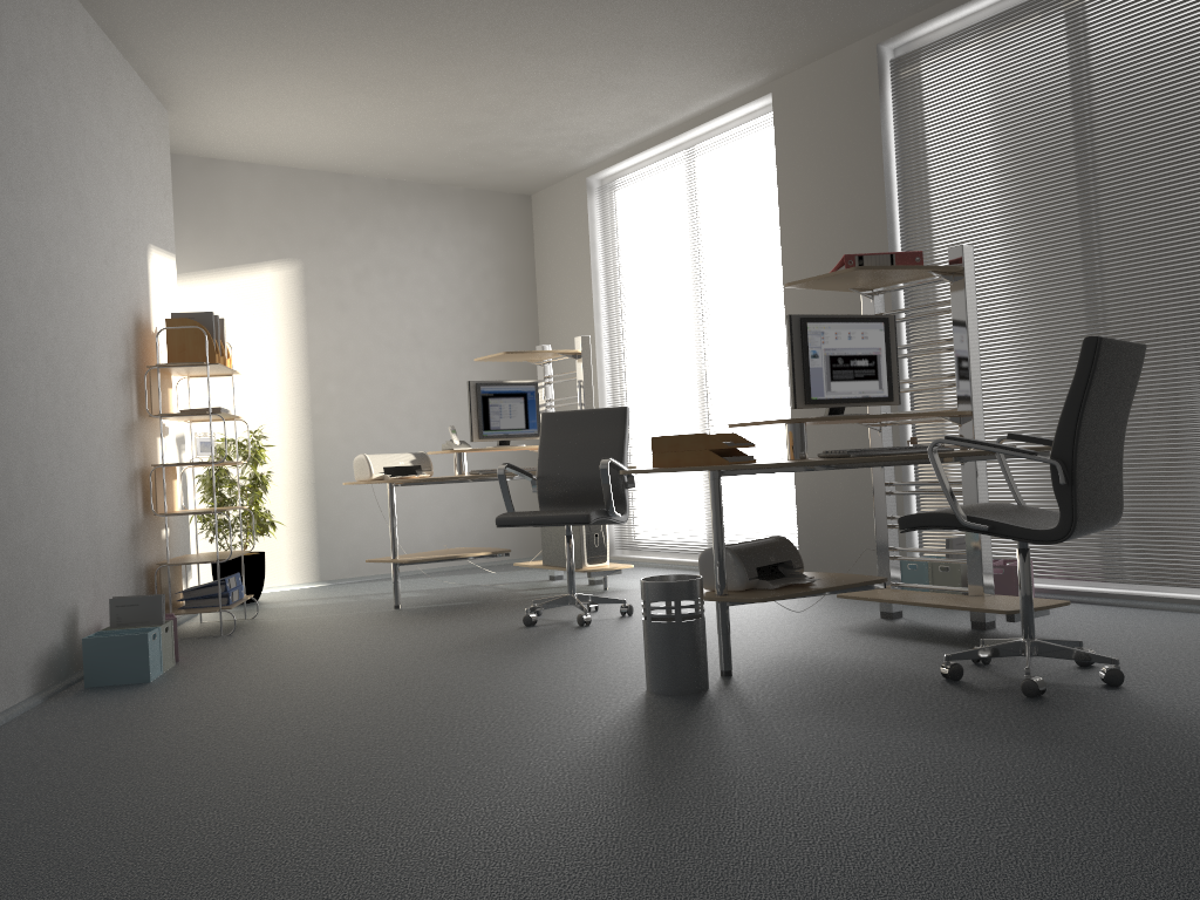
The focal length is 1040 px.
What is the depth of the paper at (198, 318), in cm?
548.2
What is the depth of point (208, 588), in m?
5.449
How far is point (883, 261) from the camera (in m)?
4.285
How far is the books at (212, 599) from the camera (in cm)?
550.0
